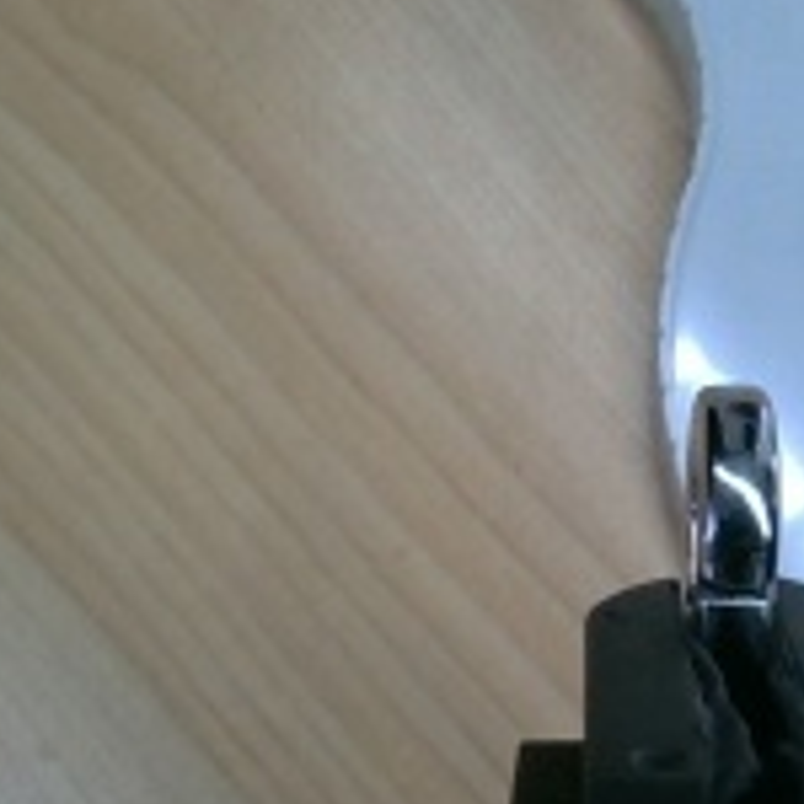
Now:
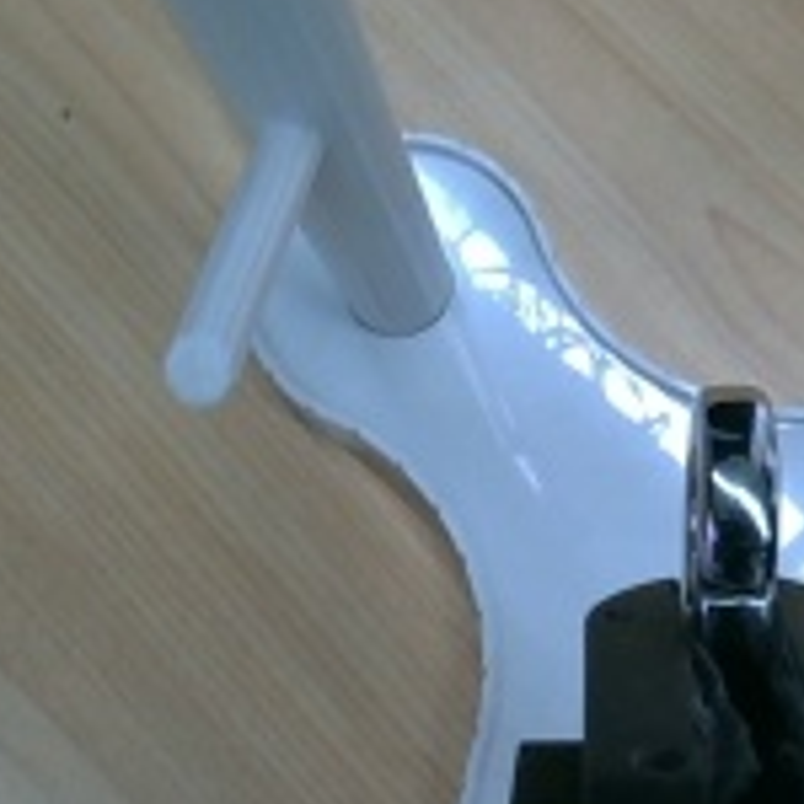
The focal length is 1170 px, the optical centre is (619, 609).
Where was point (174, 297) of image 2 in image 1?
out of view
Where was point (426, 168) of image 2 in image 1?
out of view
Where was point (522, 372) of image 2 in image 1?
out of view
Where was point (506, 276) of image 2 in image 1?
out of view
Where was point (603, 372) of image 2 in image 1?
out of view
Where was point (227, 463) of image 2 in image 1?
out of view
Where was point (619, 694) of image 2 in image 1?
on the gripper
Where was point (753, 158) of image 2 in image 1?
out of view
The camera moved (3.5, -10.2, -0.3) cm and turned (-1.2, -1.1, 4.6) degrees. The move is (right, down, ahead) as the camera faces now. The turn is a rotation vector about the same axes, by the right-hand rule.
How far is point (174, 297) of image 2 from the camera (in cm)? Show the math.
In image 1: out of view, so can't triangulate
Estimated depth ≈ 23.0 cm
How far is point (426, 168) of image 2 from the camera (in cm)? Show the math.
In image 1: out of view, so can't triangulate
Estimated depth ≈ 21.9 cm
